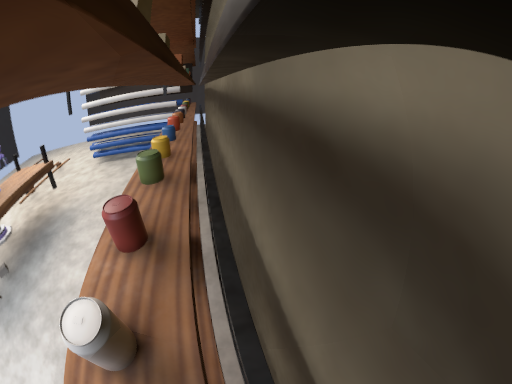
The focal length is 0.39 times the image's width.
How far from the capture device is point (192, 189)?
5.900 feet

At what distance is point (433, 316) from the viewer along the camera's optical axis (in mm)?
103

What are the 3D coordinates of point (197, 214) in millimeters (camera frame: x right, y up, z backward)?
(-445, -171, -1475)

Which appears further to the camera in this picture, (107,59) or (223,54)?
(107,59)

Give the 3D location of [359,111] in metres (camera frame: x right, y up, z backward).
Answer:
(0.115, 0.089, -0.189)

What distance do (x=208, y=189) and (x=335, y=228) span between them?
2.369 feet

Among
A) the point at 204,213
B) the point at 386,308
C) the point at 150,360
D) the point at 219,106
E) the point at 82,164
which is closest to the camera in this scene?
the point at 386,308

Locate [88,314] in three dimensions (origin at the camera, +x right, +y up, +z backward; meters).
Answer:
(-0.277, -0.203, -0.204)

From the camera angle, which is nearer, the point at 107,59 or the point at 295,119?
the point at 107,59

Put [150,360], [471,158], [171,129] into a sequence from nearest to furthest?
[471,158], [150,360], [171,129]

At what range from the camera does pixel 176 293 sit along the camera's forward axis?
15.55 inches

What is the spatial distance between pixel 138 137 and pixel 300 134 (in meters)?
4.477

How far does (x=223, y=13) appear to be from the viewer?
0.076 metres

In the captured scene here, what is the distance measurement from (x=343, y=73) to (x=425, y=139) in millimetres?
133

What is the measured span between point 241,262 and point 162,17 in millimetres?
1736

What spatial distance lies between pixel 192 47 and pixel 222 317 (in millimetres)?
2910

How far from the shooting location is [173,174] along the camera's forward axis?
0.926 metres

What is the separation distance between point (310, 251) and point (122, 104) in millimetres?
11065

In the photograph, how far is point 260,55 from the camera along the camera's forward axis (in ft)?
0.385

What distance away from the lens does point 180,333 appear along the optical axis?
312 mm

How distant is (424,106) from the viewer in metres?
0.112

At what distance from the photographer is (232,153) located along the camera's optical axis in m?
1.057

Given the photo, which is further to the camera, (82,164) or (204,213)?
(82,164)
